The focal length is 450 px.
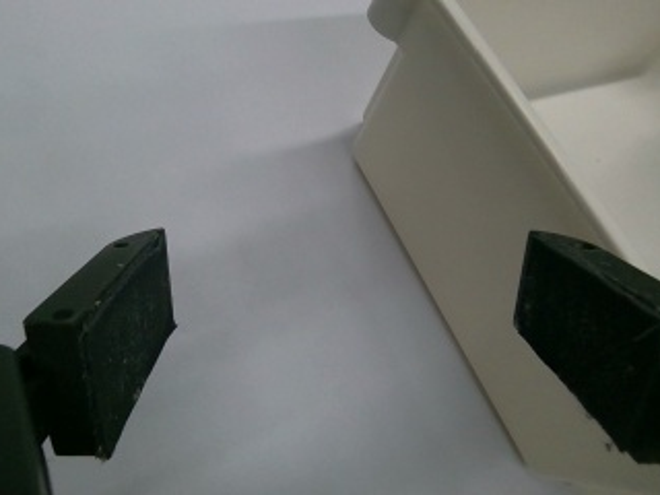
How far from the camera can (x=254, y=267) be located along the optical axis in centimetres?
17.1

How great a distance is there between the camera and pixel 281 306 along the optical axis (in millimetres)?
170

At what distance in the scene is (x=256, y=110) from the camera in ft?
0.649

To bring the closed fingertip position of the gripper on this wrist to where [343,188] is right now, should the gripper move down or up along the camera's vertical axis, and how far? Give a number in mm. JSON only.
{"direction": "up", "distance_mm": 28}

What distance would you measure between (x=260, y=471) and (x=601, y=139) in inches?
10.30

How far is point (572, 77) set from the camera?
27.0 cm

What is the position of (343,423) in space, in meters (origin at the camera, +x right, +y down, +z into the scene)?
(0.005, 0.064, 0.162)

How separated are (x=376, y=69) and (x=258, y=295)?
137mm

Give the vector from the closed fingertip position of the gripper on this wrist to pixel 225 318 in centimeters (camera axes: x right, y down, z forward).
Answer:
(-4.0, 2.4, 4.9)

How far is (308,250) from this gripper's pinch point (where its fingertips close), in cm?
7.1

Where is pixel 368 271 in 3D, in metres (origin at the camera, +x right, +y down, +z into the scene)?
(0.015, 0.010, 0.188)

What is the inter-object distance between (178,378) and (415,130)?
0.120 metres

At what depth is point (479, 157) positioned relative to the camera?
142 mm

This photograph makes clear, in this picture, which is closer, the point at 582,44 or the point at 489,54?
the point at 489,54

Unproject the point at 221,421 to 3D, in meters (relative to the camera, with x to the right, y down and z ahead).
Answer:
(-0.037, 0.059, 0.148)

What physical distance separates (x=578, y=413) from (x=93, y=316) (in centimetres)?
14.4

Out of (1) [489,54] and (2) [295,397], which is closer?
(1) [489,54]

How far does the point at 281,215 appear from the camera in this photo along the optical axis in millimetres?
183

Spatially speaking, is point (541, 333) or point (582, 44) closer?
point (541, 333)

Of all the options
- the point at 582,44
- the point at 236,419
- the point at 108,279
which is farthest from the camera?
the point at 582,44

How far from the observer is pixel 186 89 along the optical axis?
190 mm

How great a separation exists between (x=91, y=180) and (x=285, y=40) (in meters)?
0.117

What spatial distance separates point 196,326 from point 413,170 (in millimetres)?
99

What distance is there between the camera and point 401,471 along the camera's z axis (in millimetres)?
163

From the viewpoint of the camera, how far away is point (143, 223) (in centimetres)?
16.3

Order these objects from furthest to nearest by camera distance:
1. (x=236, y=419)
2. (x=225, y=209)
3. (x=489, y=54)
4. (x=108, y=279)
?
(x=225, y=209) > (x=236, y=419) > (x=489, y=54) > (x=108, y=279)

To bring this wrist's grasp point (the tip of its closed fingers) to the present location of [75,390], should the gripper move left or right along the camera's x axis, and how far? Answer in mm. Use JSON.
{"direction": "left", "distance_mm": 40}
